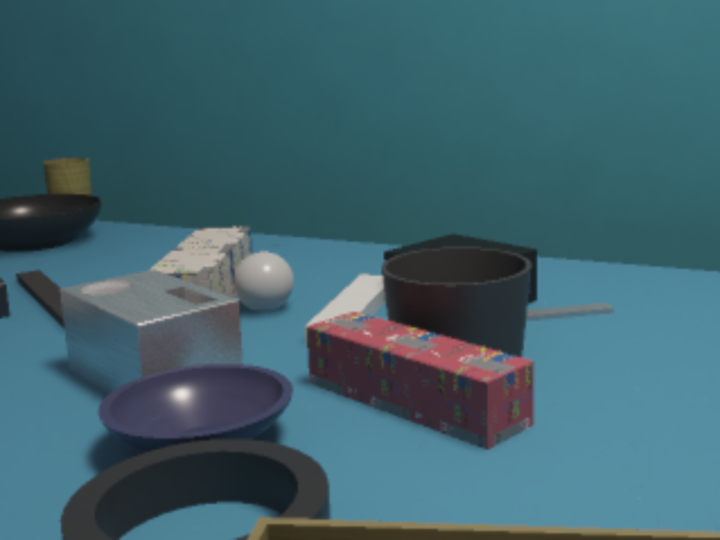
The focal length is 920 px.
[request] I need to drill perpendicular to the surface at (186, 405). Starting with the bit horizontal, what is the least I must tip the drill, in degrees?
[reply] 55°
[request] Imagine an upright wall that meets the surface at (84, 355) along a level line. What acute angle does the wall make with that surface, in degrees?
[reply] 0°
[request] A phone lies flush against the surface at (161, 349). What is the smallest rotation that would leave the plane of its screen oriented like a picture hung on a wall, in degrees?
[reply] 0°
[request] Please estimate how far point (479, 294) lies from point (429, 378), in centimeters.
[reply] 8 cm
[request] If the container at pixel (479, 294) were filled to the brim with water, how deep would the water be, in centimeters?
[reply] 5 cm
